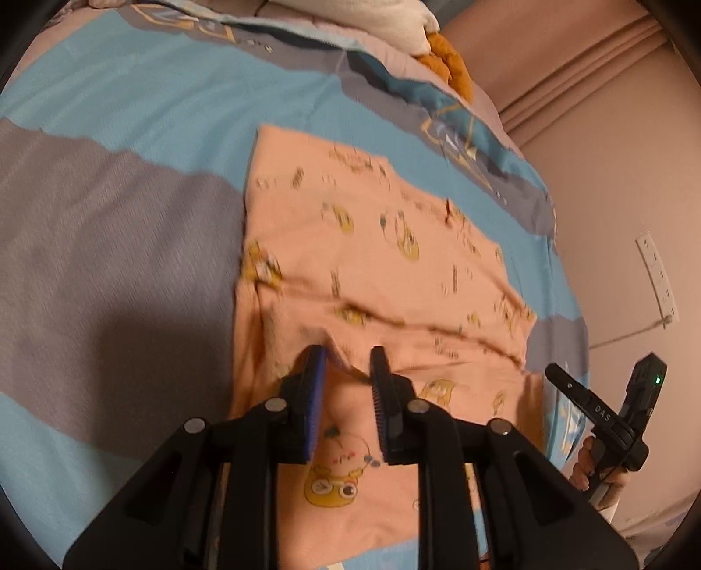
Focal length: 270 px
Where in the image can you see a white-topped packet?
I'd need a view that shows the white-topped packet, and this one doesn't.
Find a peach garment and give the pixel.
(372, 262)
